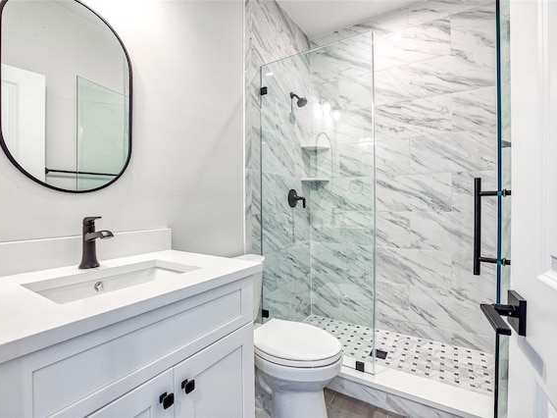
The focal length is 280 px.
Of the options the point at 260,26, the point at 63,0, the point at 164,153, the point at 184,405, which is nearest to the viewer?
the point at 184,405

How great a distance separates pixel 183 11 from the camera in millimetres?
1480

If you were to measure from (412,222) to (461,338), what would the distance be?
94 cm

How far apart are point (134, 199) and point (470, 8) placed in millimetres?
2602

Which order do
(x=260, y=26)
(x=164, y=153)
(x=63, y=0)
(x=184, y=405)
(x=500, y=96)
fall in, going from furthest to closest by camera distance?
(x=260, y=26) → (x=164, y=153) → (x=63, y=0) → (x=184, y=405) → (x=500, y=96)

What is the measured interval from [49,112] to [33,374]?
89cm

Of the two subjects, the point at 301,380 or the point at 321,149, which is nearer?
the point at 301,380

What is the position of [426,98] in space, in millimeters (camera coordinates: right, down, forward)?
(1186, -883, 2158)

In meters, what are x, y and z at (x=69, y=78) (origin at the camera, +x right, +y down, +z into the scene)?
(-0.78, -0.49, 1.07)

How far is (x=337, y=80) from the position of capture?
2.10m

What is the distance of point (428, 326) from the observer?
7.11ft

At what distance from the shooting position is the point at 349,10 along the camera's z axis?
7.34 ft

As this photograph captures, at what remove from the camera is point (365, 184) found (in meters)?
1.97

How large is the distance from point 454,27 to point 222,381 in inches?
106

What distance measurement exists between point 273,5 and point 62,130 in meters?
1.84

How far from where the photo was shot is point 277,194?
6.99 ft

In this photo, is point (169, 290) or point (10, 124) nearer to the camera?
point (169, 290)

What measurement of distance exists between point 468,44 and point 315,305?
93.3 inches

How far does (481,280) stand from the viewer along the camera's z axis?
77.7 inches

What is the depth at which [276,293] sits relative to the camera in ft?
6.71

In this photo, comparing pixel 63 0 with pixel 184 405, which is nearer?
pixel 184 405

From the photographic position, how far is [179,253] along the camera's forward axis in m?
1.27

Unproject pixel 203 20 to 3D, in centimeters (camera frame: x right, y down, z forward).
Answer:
(-42, -108, 160)
